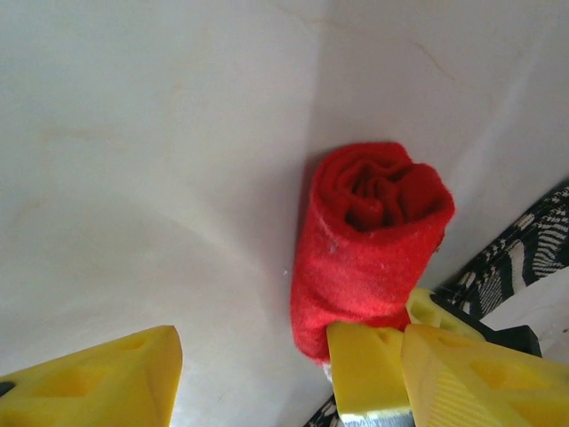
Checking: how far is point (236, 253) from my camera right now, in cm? 11.6 centimetres.
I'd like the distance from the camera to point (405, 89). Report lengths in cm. 11.2 centimetres.
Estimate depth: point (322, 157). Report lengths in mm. 111 millimetres.
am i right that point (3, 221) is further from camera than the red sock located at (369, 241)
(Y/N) N.
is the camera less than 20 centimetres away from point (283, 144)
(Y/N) Y.
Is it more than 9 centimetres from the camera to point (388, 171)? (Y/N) Y.
